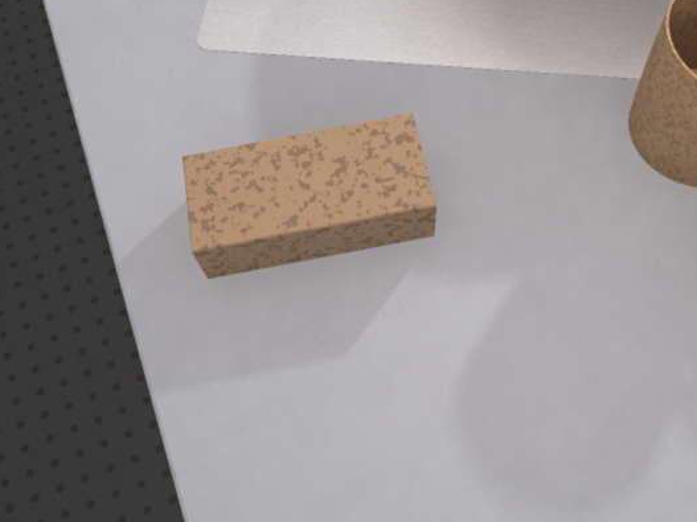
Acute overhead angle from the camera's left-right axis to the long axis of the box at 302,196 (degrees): 10 degrees
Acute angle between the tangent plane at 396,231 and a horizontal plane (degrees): 90 degrees
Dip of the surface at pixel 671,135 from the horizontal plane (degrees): 88 degrees
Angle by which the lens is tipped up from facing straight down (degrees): 23 degrees
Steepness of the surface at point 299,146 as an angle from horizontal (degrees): 0 degrees
